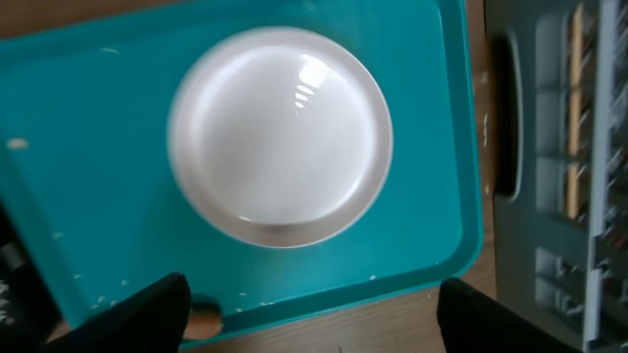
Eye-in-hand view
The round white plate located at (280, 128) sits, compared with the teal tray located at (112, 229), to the right in the photo.
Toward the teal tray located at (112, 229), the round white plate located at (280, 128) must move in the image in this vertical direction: down.
